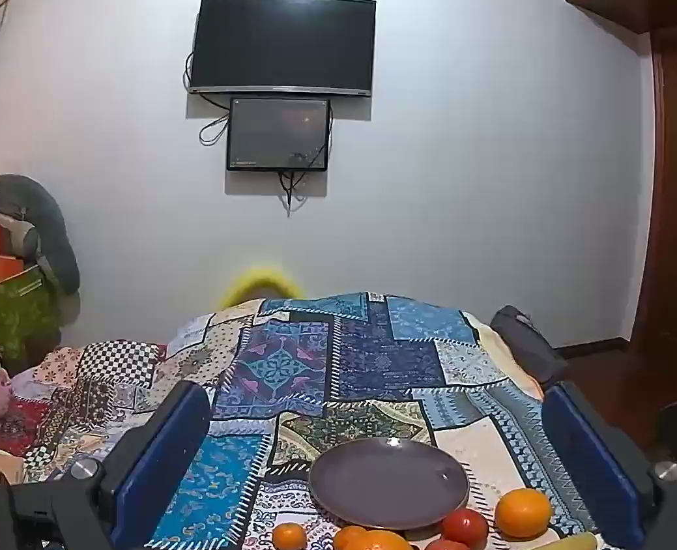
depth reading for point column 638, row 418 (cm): 136
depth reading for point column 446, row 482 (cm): 44
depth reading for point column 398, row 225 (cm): 168
